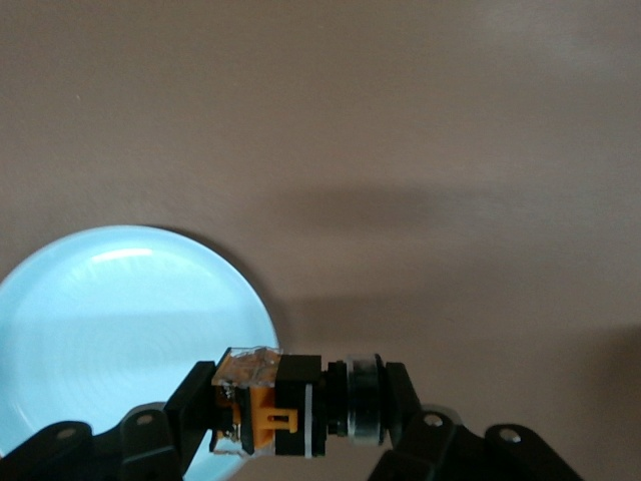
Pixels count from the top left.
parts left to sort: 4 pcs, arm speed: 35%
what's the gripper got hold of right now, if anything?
It's holding a small black and orange part with a clear plastic cover.

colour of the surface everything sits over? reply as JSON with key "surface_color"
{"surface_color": "brown"}

Tell me the distance from the camera to the point at 214,120.
10.1 inches

how far is the orange switch at 291,404 from the blue plate at 111,320 in real life
6.8 inches

Say the depth of the bare brown table at 421,150.
10.9 inches

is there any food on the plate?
No, there's no food on the plate.

Please report the distance between the lens and the blue plate at 111,320.
9.9 inches

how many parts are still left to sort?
There are 4 pcs left to sort.

